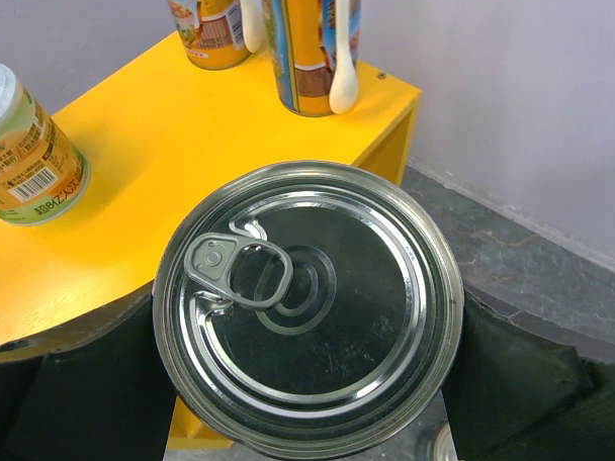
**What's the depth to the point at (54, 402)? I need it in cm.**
6.5 centimeters.

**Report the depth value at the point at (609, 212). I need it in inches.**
21.2 inches.

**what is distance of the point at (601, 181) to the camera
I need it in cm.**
50.9 centimeters.

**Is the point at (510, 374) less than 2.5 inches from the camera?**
Nope.

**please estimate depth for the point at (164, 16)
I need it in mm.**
742 millimeters.

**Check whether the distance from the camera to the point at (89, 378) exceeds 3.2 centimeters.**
Yep.

